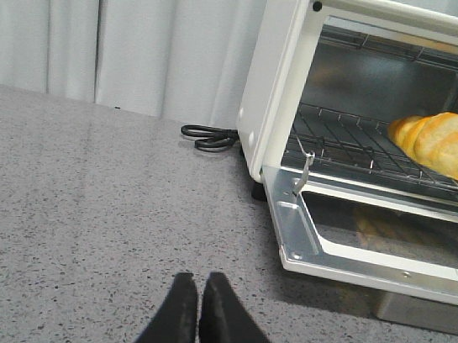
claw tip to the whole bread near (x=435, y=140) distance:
34.2 centimetres
